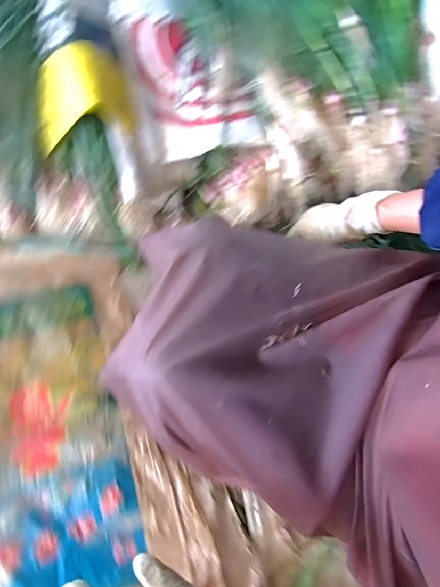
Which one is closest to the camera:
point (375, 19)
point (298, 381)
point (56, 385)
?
point (298, 381)

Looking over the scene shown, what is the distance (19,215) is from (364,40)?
681mm

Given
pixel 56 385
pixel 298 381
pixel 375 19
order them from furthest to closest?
pixel 56 385, pixel 375 19, pixel 298 381

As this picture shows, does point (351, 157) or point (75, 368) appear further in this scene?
point (75, 368)

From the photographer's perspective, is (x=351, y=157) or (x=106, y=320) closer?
(x=351, y=157)

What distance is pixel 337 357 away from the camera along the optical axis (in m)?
0.382

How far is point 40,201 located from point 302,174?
479mm

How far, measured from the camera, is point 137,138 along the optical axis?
633 mm

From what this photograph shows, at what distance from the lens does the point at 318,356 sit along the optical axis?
38.1cm

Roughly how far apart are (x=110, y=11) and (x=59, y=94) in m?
0.227

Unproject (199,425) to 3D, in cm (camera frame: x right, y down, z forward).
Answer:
(-2.1, 13.3, 36.2)

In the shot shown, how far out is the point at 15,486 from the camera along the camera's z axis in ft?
2.161

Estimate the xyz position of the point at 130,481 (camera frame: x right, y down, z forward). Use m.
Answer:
(-0.167, 0.352, 0.673)

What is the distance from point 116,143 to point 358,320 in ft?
1.652

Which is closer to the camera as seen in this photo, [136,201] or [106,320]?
[136,201]

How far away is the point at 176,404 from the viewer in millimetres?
360

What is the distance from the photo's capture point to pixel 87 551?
0.628 m

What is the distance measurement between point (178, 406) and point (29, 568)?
51.8 centimetres

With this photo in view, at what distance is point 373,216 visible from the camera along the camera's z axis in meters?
0.450

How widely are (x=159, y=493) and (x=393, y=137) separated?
29.88 inches

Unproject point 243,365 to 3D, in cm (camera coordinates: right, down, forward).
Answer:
(2.4, 7.4, 36.8)

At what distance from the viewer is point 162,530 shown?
0.642 m

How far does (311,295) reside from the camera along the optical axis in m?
0.390
